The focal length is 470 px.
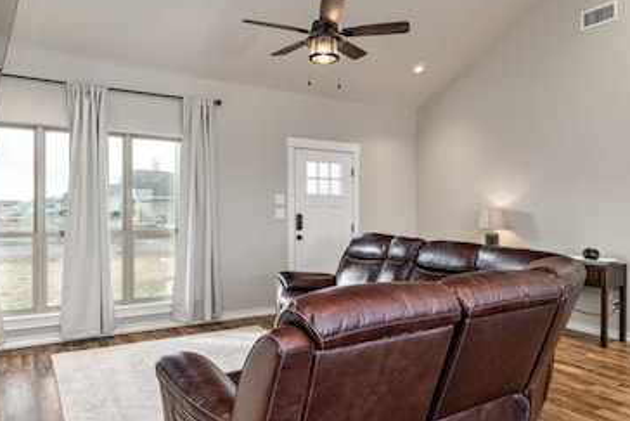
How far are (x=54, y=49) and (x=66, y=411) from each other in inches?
125

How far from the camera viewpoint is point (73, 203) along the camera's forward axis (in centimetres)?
429

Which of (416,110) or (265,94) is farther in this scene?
(416,110)

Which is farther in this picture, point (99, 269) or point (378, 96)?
point (378, 96)

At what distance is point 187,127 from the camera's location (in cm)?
490

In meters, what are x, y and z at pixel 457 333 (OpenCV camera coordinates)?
(0.49, 0.43, 1.64)

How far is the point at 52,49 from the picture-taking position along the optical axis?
169 inches

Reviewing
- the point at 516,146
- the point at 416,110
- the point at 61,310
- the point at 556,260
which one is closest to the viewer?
the point at 556,260

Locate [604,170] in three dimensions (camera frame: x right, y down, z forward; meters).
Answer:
(2.82, -0.39, 4.65)

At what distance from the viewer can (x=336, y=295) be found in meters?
1.39

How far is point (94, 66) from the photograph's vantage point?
178 inches

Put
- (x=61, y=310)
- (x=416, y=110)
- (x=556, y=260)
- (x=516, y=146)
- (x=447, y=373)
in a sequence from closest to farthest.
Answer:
(x=447, y=373), (x=556, y=260), (x=61, y=310), (x=516, y=146), (x=416, y=110)

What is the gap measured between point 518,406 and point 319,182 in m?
4.04

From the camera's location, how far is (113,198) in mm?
4699

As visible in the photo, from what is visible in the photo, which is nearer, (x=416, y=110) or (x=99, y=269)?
(x=99, y=269)

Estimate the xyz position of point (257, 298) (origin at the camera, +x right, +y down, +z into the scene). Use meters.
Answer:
(-0.67, 1.01, 5.40)

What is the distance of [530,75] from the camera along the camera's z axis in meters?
5.28

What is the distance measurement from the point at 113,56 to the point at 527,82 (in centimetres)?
439

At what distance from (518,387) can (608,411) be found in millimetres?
1250

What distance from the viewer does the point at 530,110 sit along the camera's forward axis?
529 centimetres

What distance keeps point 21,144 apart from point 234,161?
80.3 inches

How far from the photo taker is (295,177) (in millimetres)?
5686

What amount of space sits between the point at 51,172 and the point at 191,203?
51.9 inches
